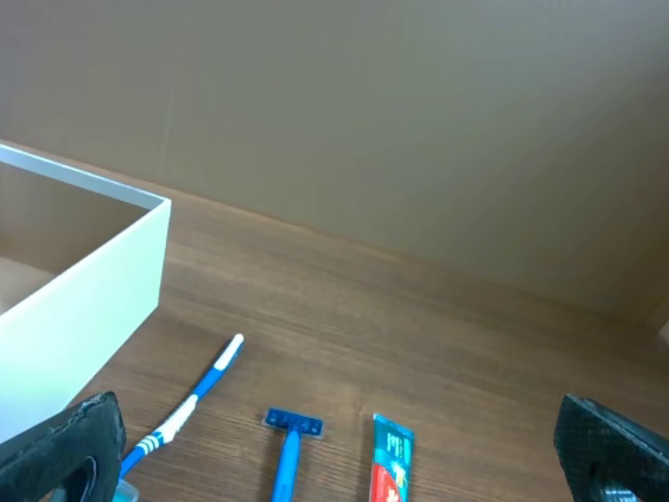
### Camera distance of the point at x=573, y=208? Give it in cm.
~59.7 cm

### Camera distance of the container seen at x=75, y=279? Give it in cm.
~24.5 cm

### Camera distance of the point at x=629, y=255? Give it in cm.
~62.3 cm

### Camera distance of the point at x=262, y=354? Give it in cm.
~38.0 cm

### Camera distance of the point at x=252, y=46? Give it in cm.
~53.1 cm

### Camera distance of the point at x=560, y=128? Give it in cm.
~55.2 cm

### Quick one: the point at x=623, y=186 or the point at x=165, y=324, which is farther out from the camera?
the point at x=623, y=186

